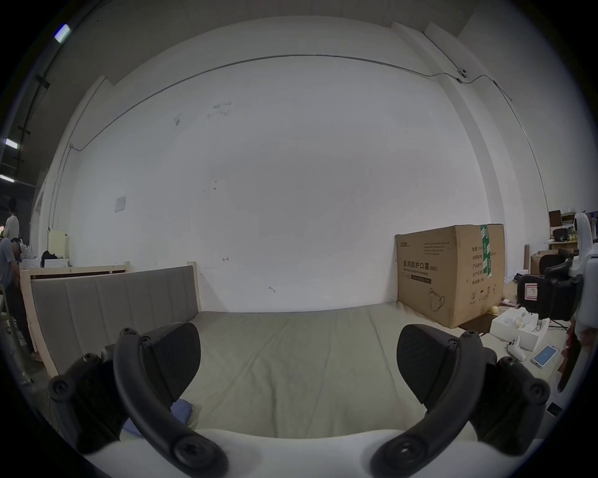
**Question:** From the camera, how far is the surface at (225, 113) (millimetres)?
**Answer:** 1294

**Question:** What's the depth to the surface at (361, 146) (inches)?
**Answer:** 49.4

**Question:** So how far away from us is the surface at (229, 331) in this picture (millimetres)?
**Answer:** 842

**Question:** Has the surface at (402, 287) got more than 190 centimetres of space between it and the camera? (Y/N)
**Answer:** N

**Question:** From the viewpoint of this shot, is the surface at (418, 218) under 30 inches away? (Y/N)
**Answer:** N

